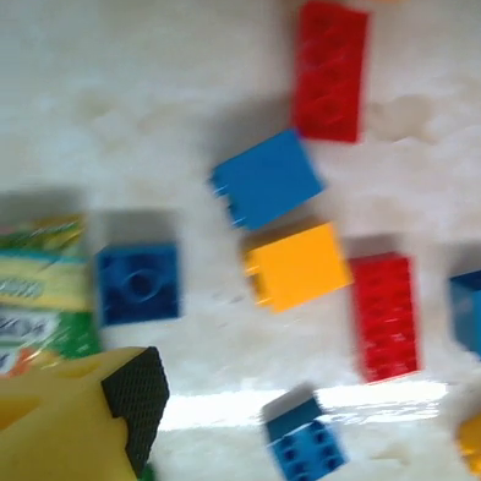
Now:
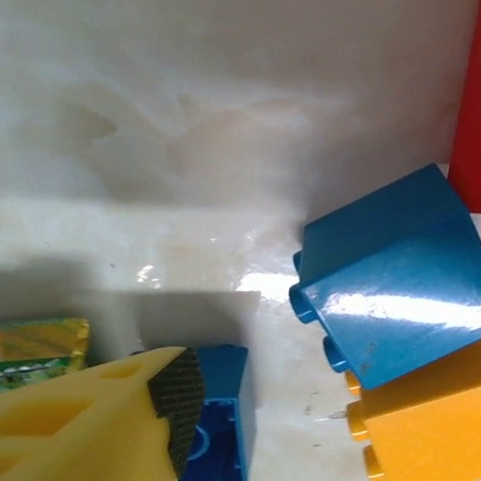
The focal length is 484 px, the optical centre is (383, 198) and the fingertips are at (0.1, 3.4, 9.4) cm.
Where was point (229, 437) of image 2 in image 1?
[171, 285]
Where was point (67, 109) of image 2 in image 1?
[81, 100]
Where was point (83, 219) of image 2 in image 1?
[81, 164]
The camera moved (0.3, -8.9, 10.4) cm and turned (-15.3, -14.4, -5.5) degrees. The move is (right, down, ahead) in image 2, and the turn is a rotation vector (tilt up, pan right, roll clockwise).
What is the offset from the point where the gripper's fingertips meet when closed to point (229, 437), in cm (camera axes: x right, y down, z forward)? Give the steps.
Same point in image 1: (171, 285)
Lens distortion: small
With the camera's turn undone = (171, 285) rotated by (15.3, 14.4, 5.5) degrees = (305, 139)
Shift in y = 139 - 437 = -298 px
Pixels from centre = 139 - 198 = -59 px
Depth = (focal length * move down - pixels from centre * move ahead) / shift = (484 * (-8.9) - (-59) * 10.4) / (-298) = (-4307.6 - (-613.6)) / (-298) = -3694 / (-298) = 12.4 cm
Right of the camera = (x - centre x) * depth / focal length = (229 - 383) * 12.4 / 484 = -3.9 cm
Down from the camera = (y - centre y) * depth / focal length = (437 - 198) * 12.4 / 484 = 6.1 cm
From the fingertips = (right, down, depth) - fingertips = (-3.9, 6.1, 12.4) - (0.1, 3.4, 9.4) = (-4.0, 2.7, 3.0) cm
Between the fingers? no
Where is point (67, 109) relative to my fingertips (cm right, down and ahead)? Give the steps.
Same point in image 1: (81, 100)
Lens distortion: small
With the camera's turn undone = (81, 100) rotated by (15.3, 14.4, 5.5) degrees = (226, -49)
Shift in x = 226 - 67 = 159 px
Pixels from centre = 226 - 383 = -157 px
Depth = (focal length * move right - pixels from centre * move ahead) / shift = (484 * 0.3 - (-157) * 10.4) / 159 = (145.2 - (-1632.8)) / 159 = 1778 / 159 = 11.2 cm
Right of the camera = (x - centre x) * depth / focal length = (67 - 383) * 11.2 / 484 = -7.3 cm
Down from the camera = (y - centre y) * depth / focal length = (109 - 198) * 11.2 / 484 = -2.1 cm
From the fingertips = (right, down, depth) - fingertips = (-7.3, -2.1, 11.2) - (0.1, 3.4, 9.4) = (-7.4, -5.5, 1.8) cm
Between the fingers? no
